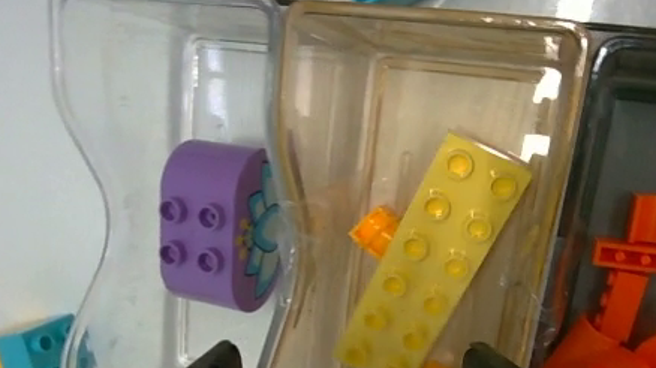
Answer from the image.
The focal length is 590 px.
<question>Name the horizontal direction in the image that the purple brick at (220, 220) should be moved to align with the gripper.
a. left b. right</question>
<answer>b</answer>
<question>Tell me if the fingertips are on the left or right side of the teal lego at (30, 352) as seen in the image.
a. right b. left</question>
<answer>a</answer>
<question>Going by the picture alone, is the teal lego at (30, 352) up or down from the purple brick at (220, 220)? Select one.
a. down b. up</question>
<answer>a</answer>
